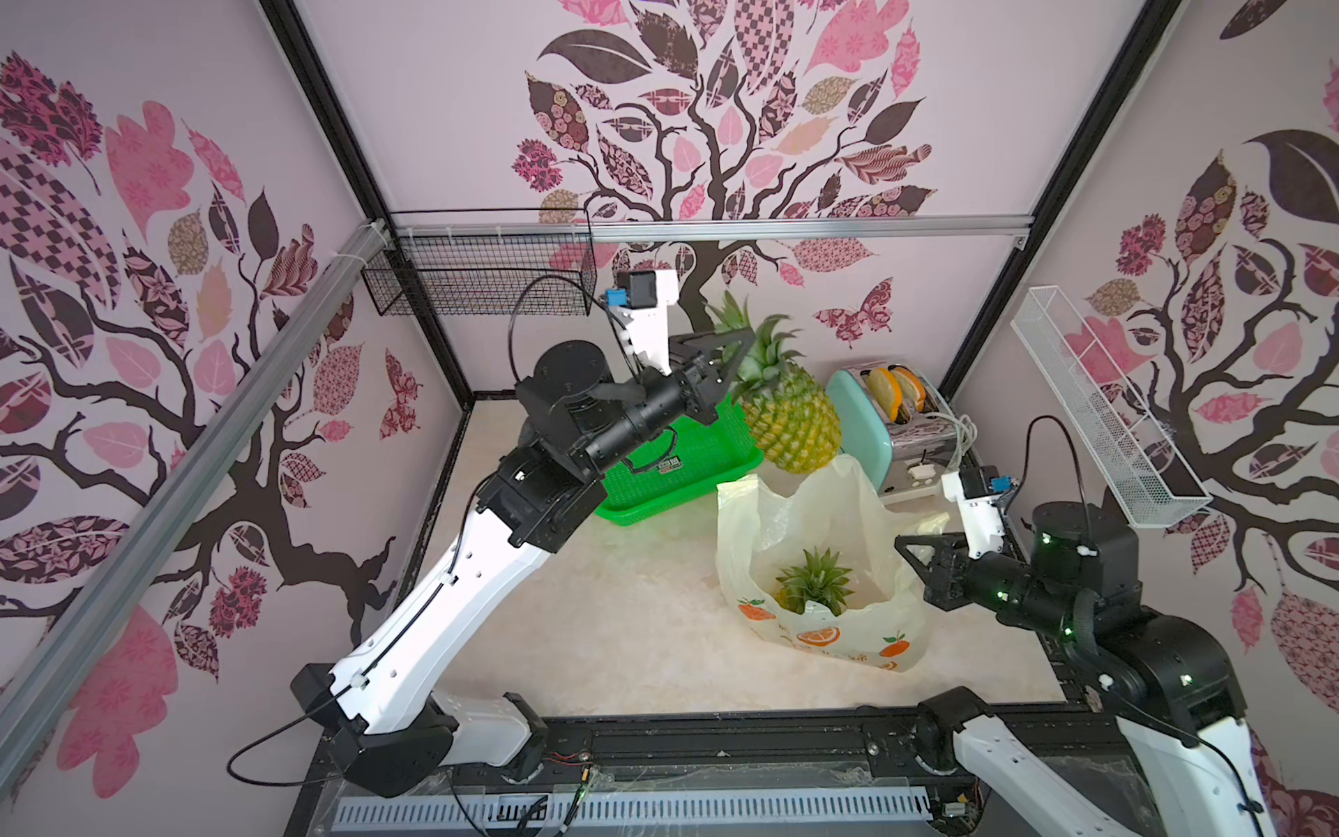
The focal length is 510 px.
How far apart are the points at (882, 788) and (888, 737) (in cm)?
6.8
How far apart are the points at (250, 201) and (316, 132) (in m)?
0.205
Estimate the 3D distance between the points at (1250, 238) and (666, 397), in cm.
73.6
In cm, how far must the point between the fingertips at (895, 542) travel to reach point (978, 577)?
11.7
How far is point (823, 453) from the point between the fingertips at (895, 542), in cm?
15.6
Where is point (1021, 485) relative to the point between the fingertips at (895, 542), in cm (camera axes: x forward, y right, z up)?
-11.7, 7.5, 8.0
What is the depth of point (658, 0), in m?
0.704
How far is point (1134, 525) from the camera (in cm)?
71.0
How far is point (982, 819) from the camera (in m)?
0.701
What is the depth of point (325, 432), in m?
0.800
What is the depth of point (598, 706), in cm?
79.6
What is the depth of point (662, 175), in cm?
88.8
